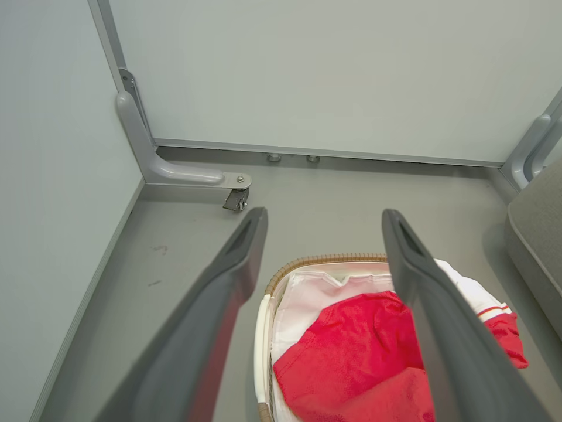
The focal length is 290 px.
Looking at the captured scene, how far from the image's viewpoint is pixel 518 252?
513 mm

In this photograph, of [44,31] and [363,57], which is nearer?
[44,31]

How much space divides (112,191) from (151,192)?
0.646 feet

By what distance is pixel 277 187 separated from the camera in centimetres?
71.8

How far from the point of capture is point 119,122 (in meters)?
0.49

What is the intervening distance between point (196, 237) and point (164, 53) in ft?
1.17

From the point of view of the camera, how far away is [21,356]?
1.058 feet

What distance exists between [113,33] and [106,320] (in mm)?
487

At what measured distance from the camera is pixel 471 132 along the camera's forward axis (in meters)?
0.66

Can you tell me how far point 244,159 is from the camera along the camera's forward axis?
2.566ft

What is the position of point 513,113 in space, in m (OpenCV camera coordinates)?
(0.570, -0.240, 0.618)

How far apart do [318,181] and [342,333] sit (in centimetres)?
41.7

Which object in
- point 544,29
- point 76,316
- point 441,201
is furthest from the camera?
point 441,201

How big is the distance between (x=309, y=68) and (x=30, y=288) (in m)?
0.54

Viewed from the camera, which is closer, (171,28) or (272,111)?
(171,28)

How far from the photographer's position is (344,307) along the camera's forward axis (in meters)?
0.45

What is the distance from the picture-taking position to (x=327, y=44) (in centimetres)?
52.2

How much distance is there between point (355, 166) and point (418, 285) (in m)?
0.76

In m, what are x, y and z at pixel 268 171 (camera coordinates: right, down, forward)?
(-0.029, -0.106, 0.760)

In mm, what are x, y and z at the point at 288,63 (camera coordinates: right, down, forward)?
(16, -289, 549)

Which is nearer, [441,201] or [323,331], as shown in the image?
[323,331]

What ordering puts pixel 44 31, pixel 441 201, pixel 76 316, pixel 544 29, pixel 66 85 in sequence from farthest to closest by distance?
pixel 441 201, pixel 544 29, pixel 76 316, pixel 66 85, pixel 44 31

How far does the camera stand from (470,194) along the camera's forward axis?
743 millimetres
